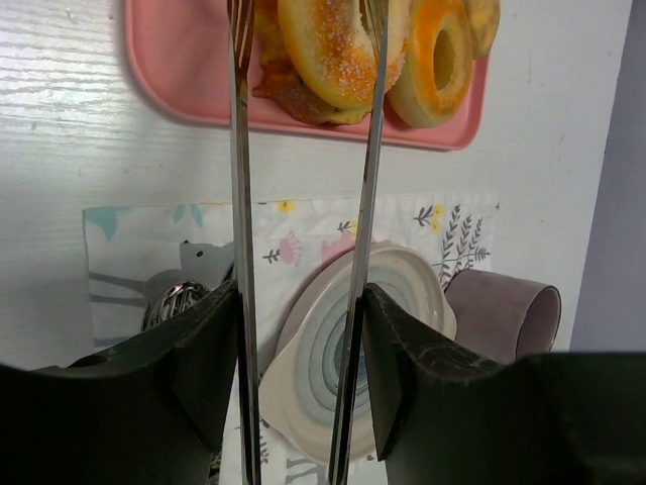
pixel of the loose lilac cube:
Not in frame.
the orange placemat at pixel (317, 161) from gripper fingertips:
Not in view.
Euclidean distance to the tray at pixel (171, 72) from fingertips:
0.14 meters.
